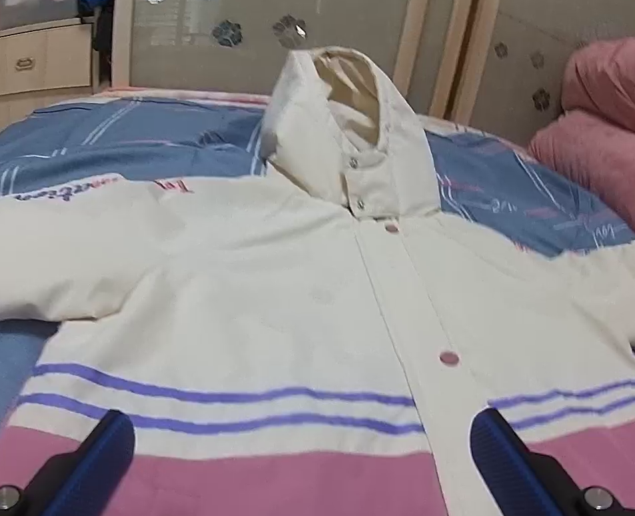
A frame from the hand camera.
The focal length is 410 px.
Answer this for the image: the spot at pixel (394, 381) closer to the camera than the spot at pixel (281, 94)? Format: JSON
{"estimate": true}
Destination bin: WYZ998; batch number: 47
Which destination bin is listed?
Bin WYZ998
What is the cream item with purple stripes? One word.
Jacket
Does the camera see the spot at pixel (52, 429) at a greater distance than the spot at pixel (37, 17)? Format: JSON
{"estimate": false}
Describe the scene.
A cream and pink jacket with purple stripes is spread out on a bed with blue patterned bedding. Pink puffy fabric sits on the right, and light wooden furniture and panels with paw-like flower decorations are behind. Two dark gripper fingers show at the bottom.
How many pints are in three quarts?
Six pints
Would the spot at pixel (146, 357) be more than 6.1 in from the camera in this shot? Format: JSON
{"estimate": true}
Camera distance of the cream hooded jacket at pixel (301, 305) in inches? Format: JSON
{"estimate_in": 12.2}
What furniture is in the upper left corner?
It is a light wooden cabinet with drawers.
